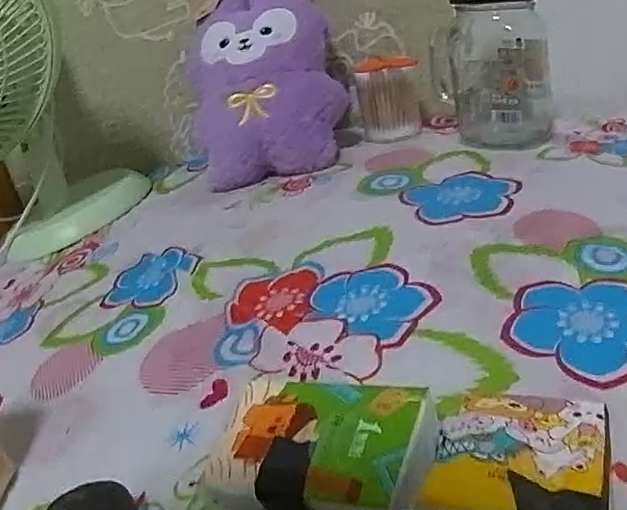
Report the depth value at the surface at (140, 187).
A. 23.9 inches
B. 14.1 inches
A
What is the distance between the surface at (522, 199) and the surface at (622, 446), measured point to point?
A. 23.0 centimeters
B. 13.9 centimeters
A
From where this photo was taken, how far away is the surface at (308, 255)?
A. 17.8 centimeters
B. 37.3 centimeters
B
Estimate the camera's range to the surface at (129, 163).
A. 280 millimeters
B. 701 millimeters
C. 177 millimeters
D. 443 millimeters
B
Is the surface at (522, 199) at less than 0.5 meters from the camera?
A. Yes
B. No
A
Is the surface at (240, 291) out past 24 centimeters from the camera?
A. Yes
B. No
A
